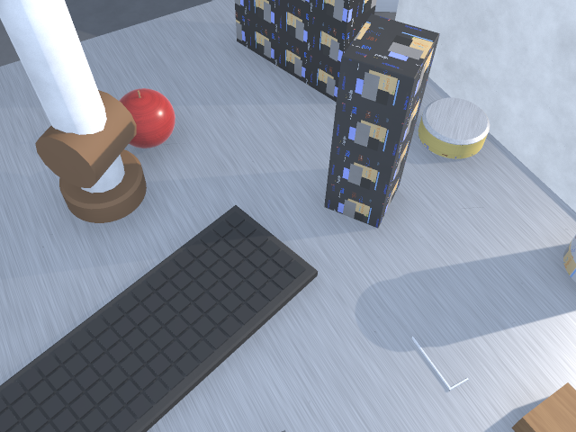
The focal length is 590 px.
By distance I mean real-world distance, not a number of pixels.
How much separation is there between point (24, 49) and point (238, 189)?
0.955ft

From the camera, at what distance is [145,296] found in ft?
2.006

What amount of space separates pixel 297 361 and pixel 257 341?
45 mm

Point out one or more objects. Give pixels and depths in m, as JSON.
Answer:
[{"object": "box", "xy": [376, 115], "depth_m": 0.565}, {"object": "keyboard", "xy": [152, 337], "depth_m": 0.584}, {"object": "can", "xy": [454, 128], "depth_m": 0.745}]

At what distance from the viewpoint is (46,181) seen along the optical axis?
2.377ft

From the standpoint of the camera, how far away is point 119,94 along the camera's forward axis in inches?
32.40

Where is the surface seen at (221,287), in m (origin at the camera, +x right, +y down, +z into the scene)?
(-0.070, 0.075, 0.620)

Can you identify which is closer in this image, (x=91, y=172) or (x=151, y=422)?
(x=151, y=422)

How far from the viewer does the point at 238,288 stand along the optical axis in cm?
62.0

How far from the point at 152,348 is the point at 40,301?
0.478 ft

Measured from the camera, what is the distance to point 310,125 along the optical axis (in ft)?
2.601

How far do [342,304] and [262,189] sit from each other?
7.14 inches

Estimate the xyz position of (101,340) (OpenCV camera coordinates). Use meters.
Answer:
(-0.185, 0.124, 0.580)

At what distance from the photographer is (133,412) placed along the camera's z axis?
1.777 ft

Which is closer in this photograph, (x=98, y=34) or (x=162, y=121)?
(x=162, y=121)

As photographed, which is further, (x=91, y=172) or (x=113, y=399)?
(x=91, y=172)

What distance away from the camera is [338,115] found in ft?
1.927

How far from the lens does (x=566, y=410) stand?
53.7cm
